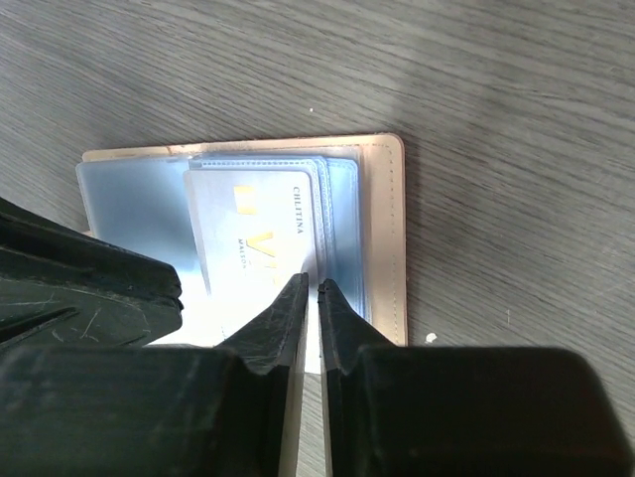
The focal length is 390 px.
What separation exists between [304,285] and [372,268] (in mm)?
26

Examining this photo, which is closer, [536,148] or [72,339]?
[536,148]

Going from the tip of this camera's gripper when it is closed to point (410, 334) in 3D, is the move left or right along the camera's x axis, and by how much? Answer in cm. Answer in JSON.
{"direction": "right", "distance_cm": 3.9}

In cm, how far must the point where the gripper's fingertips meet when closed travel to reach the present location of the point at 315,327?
2.0

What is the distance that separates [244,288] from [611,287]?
129 mm

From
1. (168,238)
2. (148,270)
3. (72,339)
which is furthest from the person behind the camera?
(168,238)

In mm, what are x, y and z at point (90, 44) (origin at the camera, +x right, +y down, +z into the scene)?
(-102, -86, 171)

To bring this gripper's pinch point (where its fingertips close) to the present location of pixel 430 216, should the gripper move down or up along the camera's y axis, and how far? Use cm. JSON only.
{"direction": "up", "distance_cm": 2.5}

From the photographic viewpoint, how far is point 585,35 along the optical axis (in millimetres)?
98

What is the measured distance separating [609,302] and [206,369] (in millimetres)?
128

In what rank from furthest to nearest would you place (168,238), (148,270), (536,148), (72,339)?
(168,238) > (148,270) > (72,339) > (536,148)

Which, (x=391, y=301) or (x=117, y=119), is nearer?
(x=391, y=301)

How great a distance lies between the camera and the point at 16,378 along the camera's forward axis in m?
0.032

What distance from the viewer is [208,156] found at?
0.512 ft

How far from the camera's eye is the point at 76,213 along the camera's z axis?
22.1 centimetres

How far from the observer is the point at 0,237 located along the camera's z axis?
13.2cm

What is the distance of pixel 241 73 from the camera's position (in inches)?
5.67

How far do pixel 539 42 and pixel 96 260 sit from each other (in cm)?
15.9

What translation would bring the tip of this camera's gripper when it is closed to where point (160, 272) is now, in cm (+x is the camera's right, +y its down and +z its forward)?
(-6.4, -0.4, 1.2)

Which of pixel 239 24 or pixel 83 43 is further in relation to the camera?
pixel 83 43

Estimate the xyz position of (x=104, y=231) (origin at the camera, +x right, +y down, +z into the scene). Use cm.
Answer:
(-10.8, -0.4, 19.5)

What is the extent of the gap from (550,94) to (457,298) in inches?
2.77

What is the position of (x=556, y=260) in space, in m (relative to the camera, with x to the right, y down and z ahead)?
(0.074, 0.007, 0.120)

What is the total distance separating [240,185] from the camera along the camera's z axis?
0.146 m

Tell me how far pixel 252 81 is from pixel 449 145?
75 millimetres

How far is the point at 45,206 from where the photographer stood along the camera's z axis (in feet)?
0.765

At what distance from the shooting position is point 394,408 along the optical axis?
0.033 meters
